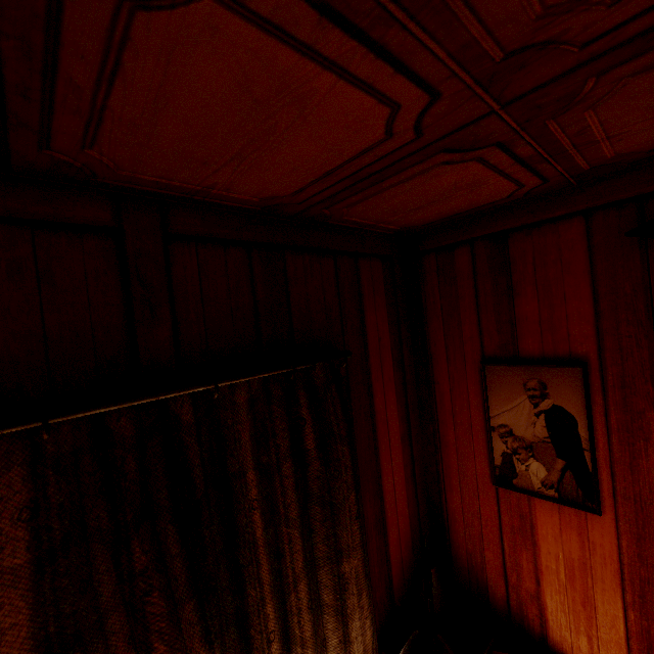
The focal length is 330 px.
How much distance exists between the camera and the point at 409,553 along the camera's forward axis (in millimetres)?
1805

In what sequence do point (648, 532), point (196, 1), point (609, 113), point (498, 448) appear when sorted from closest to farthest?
point (196, 1) → point (609, 113) → point (648, 532) → point (498, 448)

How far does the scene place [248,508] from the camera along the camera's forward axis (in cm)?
106

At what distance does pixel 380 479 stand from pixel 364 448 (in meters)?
0.22

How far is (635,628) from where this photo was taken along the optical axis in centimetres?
130

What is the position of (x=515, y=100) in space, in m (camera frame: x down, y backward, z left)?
(-0.50, -0.73, -0.42)

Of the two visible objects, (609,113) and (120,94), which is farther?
(609,113)

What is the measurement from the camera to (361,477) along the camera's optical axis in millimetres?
1586

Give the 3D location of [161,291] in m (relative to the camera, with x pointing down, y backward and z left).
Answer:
(-0.11, -1.03, 0.52)

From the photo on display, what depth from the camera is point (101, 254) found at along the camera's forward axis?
93 cm

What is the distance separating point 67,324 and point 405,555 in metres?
1.91

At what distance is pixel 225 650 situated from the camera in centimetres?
101

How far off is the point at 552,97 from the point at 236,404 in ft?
3.80

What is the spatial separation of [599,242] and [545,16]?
106cm

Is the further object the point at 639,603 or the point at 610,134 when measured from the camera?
the point at 639,603

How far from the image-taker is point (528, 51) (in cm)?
59

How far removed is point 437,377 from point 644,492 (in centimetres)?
90

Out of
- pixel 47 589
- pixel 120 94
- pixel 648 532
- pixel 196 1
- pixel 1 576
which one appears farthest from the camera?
pixel 648 532

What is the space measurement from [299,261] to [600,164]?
1.14m

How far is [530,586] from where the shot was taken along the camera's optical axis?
1577mm

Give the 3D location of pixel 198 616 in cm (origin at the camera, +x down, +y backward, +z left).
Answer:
(81, -91, 36)

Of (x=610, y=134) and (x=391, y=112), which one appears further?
(x=610, y=134)

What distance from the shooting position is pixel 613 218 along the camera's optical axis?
4.09ft
